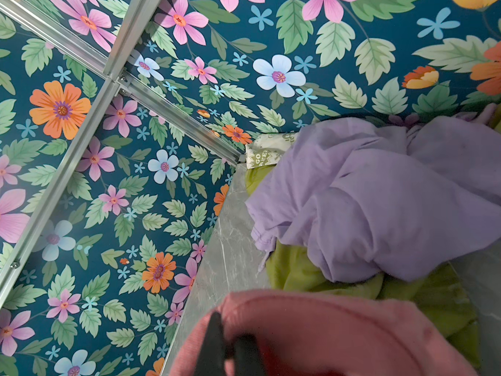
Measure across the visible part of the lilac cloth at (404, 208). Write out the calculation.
True size ~ 17.8 cm
Opposite edges: (403, 127), (405, 280)
Size in pixels = sqrt((405 - 403)**2 + (280 - 127)**2) = 153 px
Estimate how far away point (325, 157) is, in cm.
35.6
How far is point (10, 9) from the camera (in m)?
0.49
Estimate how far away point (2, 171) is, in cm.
51.0
